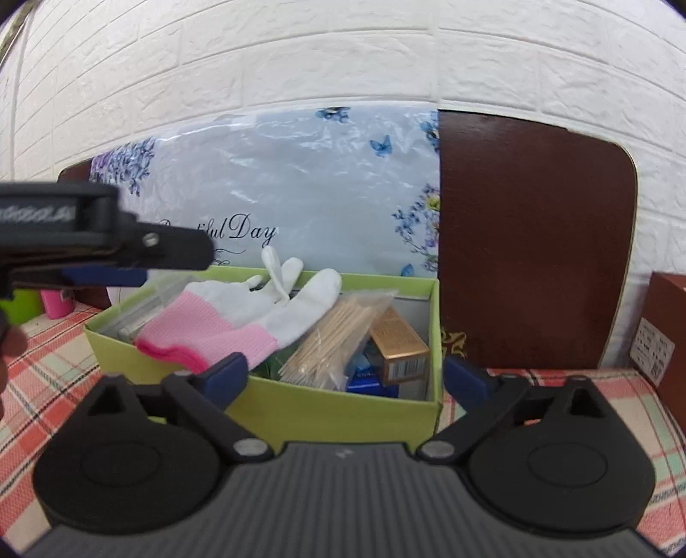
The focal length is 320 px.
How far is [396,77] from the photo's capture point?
0.253m

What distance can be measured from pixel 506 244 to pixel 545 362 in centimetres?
13.7

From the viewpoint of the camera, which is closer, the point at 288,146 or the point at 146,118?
the point at 288,146

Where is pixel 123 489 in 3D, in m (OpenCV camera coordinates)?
(-0.038, 0.037, 0.036)

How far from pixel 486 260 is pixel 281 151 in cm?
21.3

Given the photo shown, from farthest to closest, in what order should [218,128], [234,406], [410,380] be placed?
[218,128] → [410,380] → [234,406]

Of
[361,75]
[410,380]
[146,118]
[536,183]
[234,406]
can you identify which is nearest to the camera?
[234,406]

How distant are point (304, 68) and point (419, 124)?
133 millimetres

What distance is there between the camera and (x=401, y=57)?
9.63 inches

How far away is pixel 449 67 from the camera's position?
0.778 feet

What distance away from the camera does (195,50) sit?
0.282m

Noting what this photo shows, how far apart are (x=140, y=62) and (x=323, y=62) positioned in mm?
281

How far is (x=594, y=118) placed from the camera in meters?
0.211

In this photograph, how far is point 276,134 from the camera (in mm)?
276

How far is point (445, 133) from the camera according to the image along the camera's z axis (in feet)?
0.794

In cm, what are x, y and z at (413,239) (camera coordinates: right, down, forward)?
(6.2, -3.4, 27.7)

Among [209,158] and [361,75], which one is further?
[209,158]

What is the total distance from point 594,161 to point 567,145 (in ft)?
0.105

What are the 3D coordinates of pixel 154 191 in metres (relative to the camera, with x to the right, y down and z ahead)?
(-0.229, -0.104, 0.327)

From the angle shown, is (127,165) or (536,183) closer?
(536,183)

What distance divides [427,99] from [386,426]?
0.266 metres

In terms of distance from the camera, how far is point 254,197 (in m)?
0.300

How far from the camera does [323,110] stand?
26.1 centimetres
